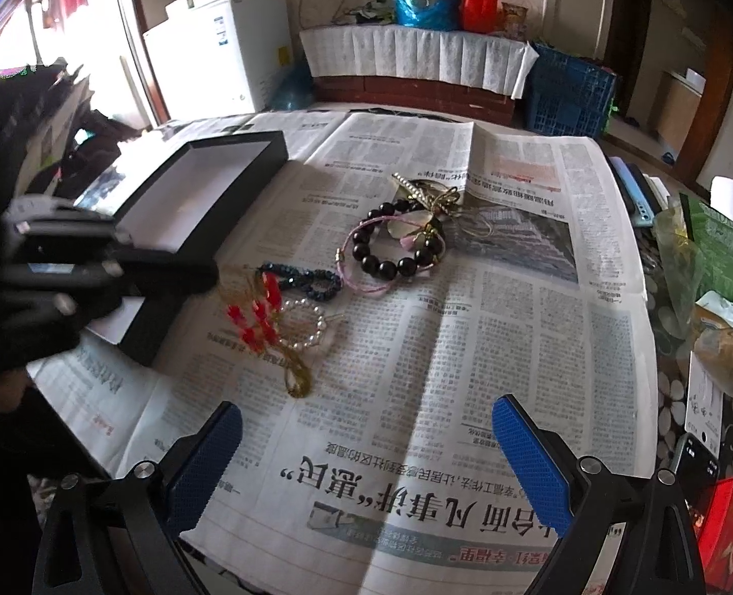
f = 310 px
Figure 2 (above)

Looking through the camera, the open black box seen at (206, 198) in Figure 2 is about 33 cm away.
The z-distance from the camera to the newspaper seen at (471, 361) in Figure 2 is 19 cm.
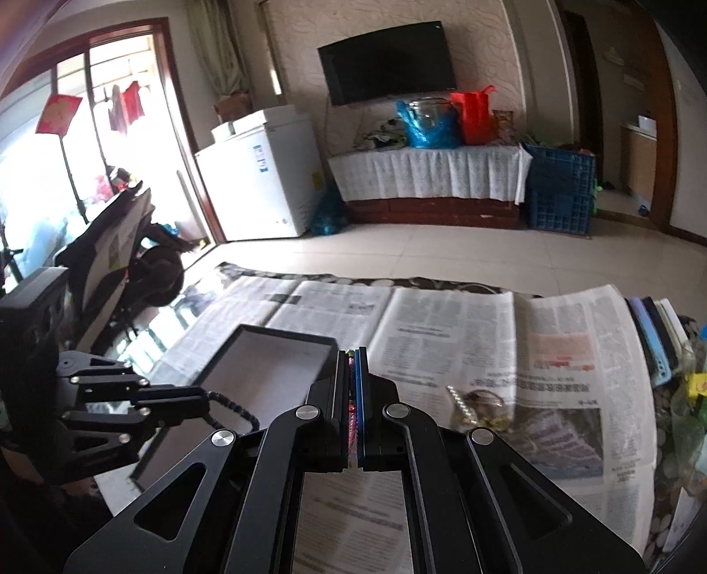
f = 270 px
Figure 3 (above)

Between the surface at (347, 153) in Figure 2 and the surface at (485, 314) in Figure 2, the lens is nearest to the surface at (485, 314) in Figure 2.
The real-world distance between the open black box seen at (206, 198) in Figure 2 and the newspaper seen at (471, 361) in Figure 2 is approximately 33 cm.
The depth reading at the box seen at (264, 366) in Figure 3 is 36 cm.
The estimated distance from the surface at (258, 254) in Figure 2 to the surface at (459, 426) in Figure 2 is 21 cm.
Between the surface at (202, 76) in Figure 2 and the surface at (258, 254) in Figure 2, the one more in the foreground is the surface at (258, 254) in Figure 2.
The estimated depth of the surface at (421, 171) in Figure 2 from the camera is 32 cm.
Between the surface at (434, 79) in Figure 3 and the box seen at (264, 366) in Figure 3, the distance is 183 cm.
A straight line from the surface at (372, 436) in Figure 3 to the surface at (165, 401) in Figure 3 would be 15 cm long.
